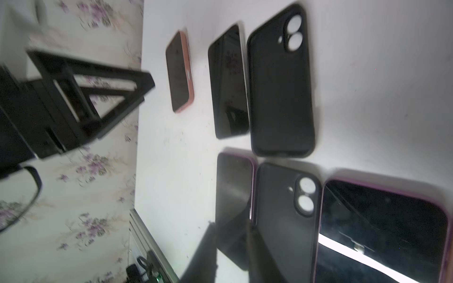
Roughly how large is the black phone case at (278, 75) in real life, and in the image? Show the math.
Real span: about 15.4 cm
Edges: (274, 16), (284, 156)
Span in the image = sqrt((284 - 274)^2 + (156 - 16)^2) = 140 px
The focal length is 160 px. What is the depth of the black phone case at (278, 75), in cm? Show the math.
Distance from the camera = focal length * real span / span in the image = 160 * 15.4 / 140 = 17.6 cm
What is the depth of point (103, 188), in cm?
55.7
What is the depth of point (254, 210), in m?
0.204
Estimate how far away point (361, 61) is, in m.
0.135
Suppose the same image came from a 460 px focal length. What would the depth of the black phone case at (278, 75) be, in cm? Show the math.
Distance from the camera = focal length * real span / span in the image = 460 * 15.4 / 140 = 50.6 cm
